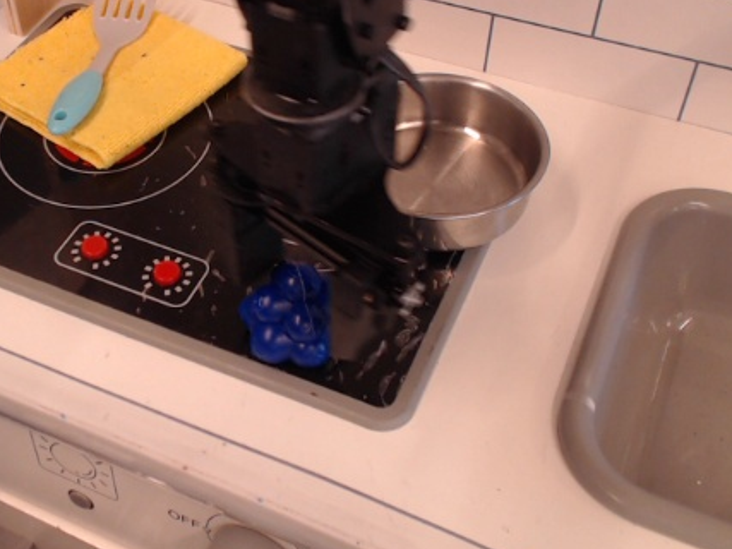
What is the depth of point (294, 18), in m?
0.316
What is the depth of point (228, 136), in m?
0.397
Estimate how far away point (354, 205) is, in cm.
36.6
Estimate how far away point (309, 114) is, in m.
0.332
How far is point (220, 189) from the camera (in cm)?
40.0
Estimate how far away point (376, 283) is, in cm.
36.5
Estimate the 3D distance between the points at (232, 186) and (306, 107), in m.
0.074
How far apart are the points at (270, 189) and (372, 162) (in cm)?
3.8
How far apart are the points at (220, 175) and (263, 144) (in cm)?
4.3
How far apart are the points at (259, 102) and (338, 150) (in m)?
0.035
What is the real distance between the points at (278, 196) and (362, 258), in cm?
3.7
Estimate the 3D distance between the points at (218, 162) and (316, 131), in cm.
8.2
